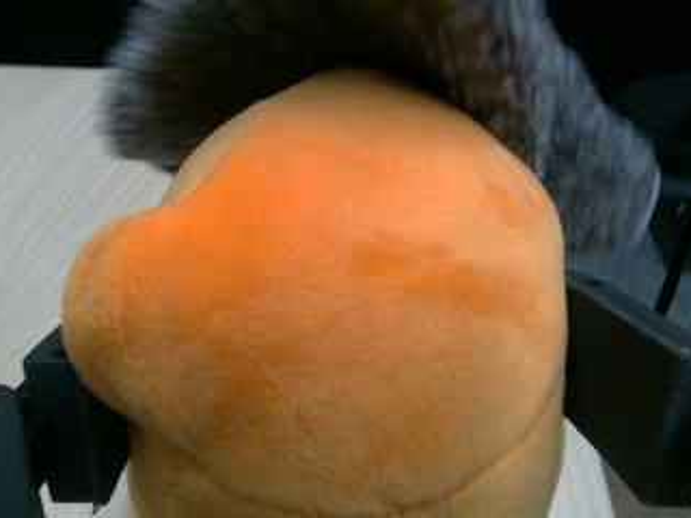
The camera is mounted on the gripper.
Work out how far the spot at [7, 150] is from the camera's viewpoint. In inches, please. 13.3 in
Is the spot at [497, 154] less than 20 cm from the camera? yes
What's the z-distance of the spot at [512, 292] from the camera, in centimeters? 6.6 cm
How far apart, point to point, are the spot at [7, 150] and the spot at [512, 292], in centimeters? 40.1 cm
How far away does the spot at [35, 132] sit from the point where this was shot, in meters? 0.355 m
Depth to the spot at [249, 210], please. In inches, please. 2.4 in
